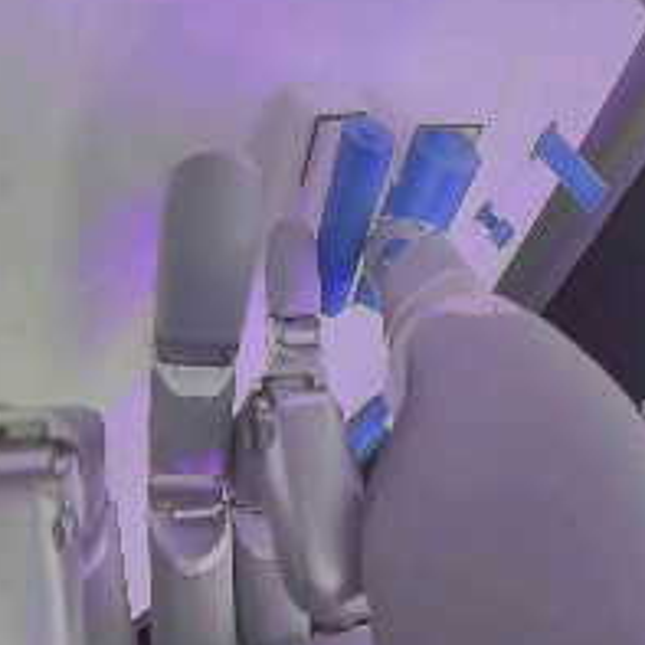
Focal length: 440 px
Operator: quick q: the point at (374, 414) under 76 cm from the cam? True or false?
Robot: true
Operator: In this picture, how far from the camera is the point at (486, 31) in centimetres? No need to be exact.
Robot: Estimated at 14 cm.
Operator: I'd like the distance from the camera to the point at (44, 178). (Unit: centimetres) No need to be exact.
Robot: Looks like 8 cm.
